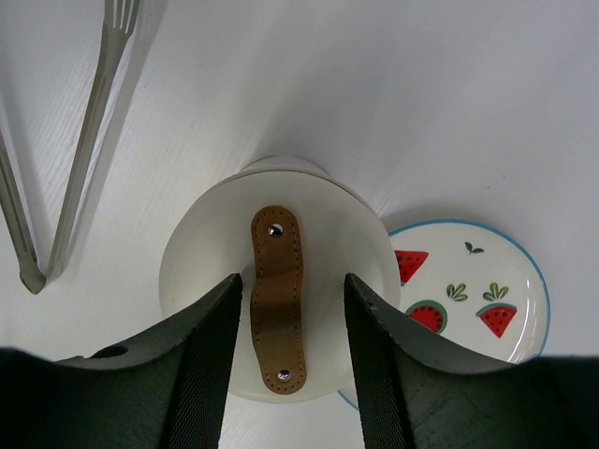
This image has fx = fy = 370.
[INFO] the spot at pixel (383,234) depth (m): 0.151
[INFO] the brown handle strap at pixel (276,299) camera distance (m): 0.142
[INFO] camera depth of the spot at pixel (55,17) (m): 0.265
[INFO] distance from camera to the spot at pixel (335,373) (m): 0.158
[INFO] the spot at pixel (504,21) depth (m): 0.275
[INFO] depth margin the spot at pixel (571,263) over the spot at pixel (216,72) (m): 0.050
